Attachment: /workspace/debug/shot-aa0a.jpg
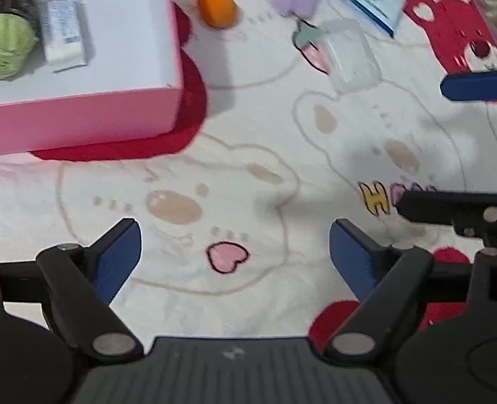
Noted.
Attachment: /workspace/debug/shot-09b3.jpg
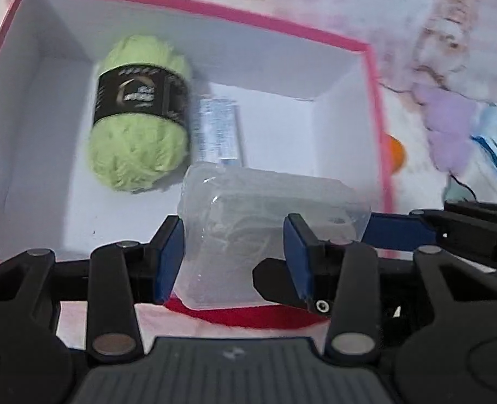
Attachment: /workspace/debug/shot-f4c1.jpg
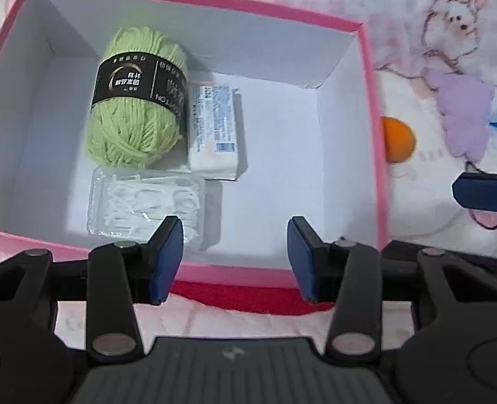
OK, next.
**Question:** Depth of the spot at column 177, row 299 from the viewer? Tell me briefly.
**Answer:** Around 316 mm.

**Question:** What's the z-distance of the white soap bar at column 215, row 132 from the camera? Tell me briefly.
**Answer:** Somewhere near 348 mm.

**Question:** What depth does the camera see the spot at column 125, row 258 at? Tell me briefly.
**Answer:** About 105 mm from the camera.

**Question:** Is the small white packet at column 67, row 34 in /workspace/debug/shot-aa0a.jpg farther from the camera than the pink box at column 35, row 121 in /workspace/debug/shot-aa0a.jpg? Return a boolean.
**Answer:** True

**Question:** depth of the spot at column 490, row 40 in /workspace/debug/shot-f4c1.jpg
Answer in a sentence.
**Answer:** I'd estimate 415 mm.

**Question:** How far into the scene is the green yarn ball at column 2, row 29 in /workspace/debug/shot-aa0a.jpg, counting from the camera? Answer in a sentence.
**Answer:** The depth is 315 mm.

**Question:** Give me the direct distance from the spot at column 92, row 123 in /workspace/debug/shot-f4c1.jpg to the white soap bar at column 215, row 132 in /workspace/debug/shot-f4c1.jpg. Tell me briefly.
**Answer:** Roughly 106 mm.

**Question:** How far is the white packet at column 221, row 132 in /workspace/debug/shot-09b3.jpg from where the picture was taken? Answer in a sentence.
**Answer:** It's roughly 347 mm from the lens.

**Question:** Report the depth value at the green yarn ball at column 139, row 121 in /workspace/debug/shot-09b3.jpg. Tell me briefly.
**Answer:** Estimated at 272 mm.

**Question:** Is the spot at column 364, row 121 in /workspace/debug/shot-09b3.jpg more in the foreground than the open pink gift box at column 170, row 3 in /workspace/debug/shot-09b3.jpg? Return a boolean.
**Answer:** False

